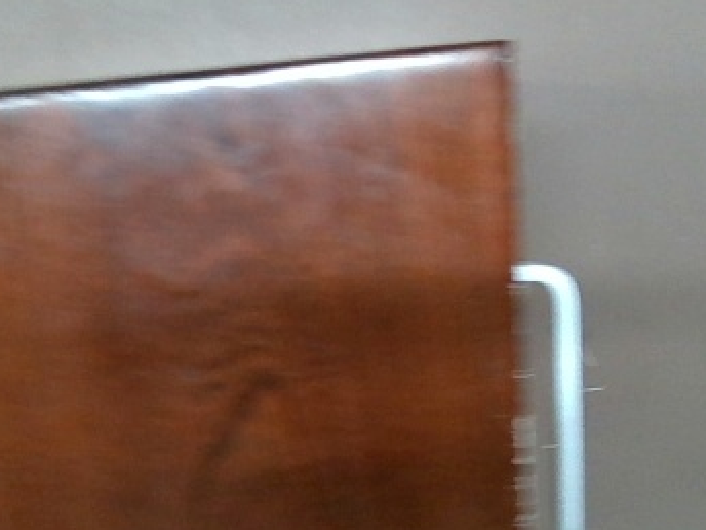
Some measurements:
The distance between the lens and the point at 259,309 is 29.9 centimeters.
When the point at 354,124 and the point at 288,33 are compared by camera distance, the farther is the point at 288,33.
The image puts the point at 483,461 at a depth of 31.3 centimeters.
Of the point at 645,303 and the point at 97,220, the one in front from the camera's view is the point at 97,220.
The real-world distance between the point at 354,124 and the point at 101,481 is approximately 17.0 centimeters.
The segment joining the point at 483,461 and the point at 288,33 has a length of 29.0 centimeters.
